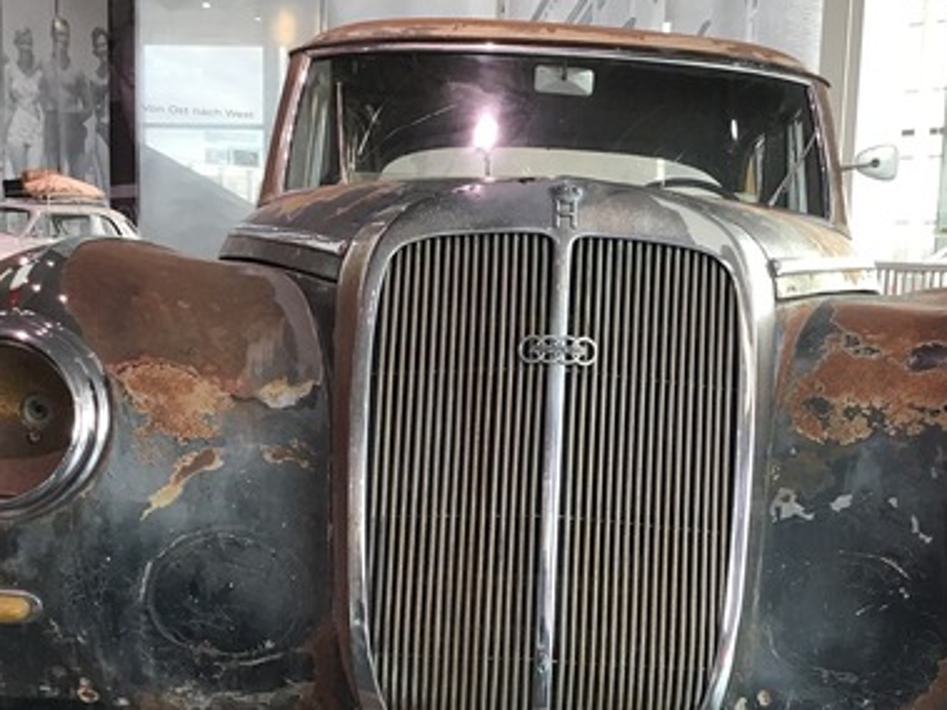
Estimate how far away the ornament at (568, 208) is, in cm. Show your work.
Edges: (568, 182), (568, 229)
Physical size ≈ 6.0 cm
Apparent size = 229 − 182 = 47 px
Focal length ≈ 1310 px
Distance from the camera = focal length × physical size / apparent size = 1310 × 6.0 / 47 = 167.2 cm
